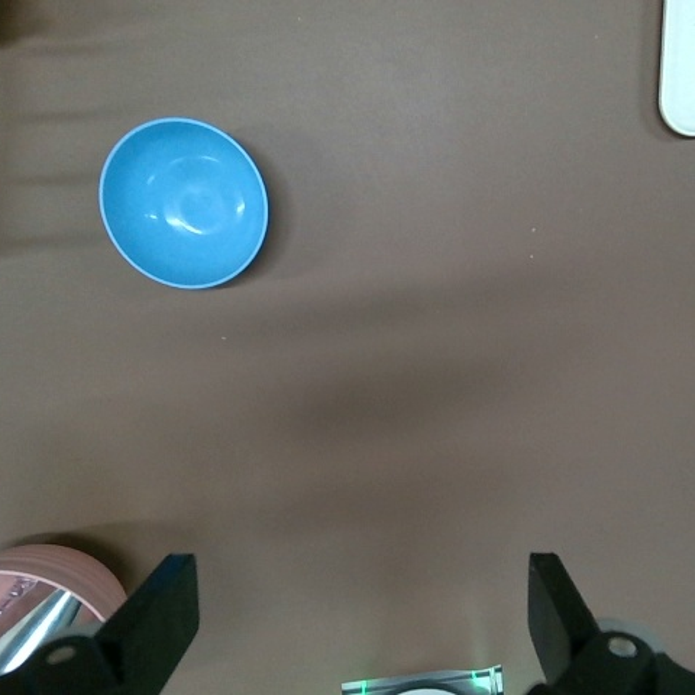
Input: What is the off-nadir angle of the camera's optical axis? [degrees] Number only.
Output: 16
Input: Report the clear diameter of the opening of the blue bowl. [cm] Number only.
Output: 12.5
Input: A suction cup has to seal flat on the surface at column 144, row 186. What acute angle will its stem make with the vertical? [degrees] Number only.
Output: 40
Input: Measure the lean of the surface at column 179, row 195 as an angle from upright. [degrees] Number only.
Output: 79
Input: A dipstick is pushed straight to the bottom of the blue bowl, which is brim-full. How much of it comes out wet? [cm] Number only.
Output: 3.9
